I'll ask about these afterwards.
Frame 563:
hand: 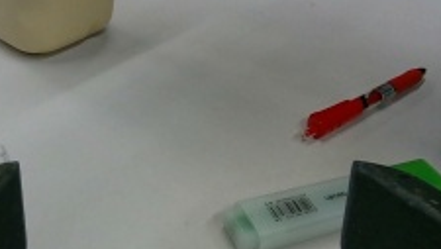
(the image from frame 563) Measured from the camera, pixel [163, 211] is 198 millimetres away.
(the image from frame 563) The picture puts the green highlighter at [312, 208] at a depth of 201 millimetres.
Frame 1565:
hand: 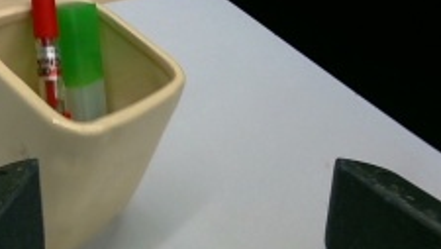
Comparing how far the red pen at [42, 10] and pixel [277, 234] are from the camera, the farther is pixel [277, 234].
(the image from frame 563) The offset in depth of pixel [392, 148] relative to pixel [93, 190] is 82 millimetres.
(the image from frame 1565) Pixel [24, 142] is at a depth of 164 millimetres.
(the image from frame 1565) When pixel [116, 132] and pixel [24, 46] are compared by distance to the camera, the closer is pixel [116, 132].
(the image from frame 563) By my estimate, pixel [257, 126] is 267 millimetres from the camera.
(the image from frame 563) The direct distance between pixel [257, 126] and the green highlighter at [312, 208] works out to 78 millimetres.
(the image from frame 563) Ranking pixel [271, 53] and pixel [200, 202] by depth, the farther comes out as pixel [271, 53].
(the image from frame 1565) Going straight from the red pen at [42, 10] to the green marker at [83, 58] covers 30 millimetres.
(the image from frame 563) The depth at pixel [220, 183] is 222 millimetres.
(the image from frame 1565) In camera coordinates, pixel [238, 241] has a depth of 295 millimetres.
